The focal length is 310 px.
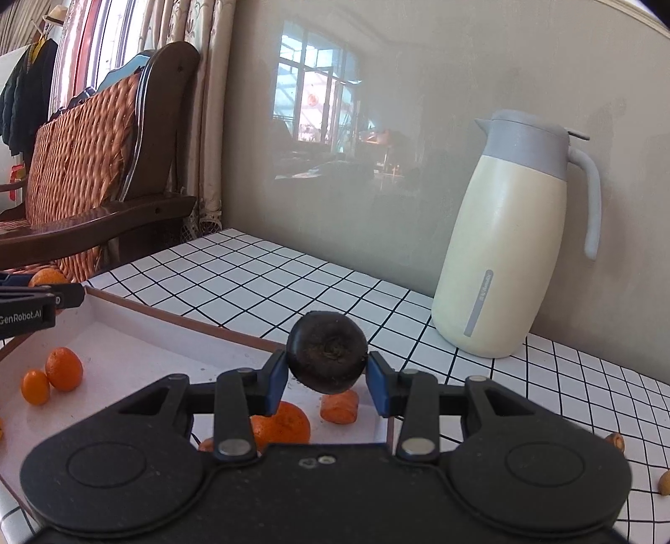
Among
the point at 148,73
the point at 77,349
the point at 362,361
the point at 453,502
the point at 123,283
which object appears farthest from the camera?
the point at 148,73

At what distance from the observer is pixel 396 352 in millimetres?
323

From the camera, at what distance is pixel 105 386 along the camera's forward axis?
214 mm

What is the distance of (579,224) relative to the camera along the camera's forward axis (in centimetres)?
32.3

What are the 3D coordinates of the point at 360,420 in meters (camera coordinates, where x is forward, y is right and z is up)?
(0.230, 0.026, -0.107)

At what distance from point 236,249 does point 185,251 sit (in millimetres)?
90

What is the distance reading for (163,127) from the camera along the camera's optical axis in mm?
495

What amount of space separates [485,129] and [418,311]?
0.245 meters

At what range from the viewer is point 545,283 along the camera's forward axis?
28.4cm

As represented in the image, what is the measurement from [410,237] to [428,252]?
37 mm

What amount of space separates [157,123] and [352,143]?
37.8 cm

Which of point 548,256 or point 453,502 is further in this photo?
point 548,256

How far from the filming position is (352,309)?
391 millimetres

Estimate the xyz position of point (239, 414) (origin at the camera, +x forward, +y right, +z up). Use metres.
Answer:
(0.070, -0.022, -0.032)

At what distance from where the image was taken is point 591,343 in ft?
1.156

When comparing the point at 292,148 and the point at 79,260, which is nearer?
the point at 292,148

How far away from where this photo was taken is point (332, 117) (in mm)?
464

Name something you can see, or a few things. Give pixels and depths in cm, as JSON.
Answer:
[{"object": "dark round fruit", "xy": [326, 352], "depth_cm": 13.7}, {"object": "checked tablecloth", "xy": [259, 275], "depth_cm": 44.5}, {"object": "cream thermos jug", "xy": [516, 239], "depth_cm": 26.6}]
